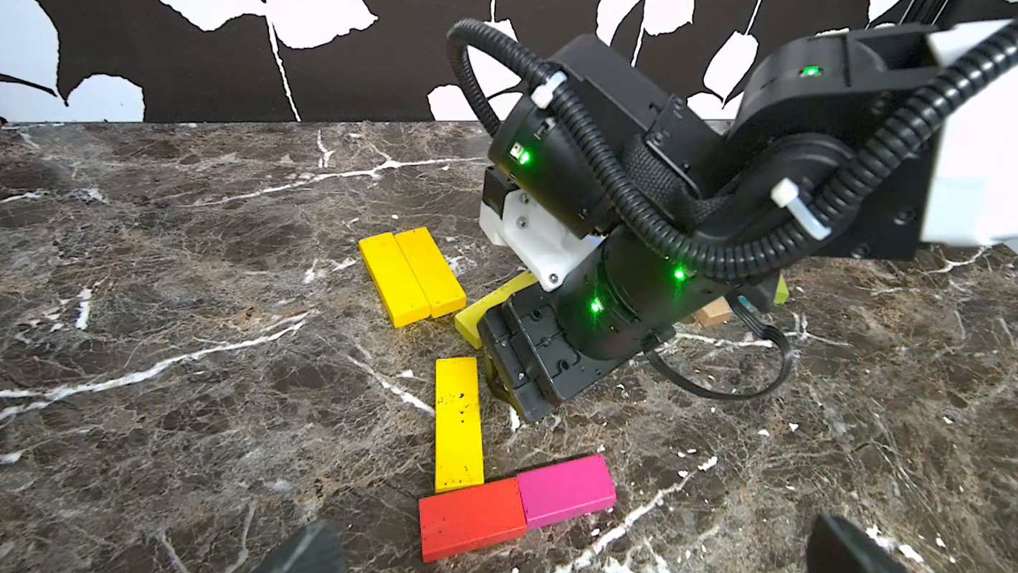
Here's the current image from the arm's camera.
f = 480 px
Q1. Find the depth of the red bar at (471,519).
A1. Roughly 28.2 centimeters.

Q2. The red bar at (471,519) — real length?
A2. I'd say 5.9 centimeters.

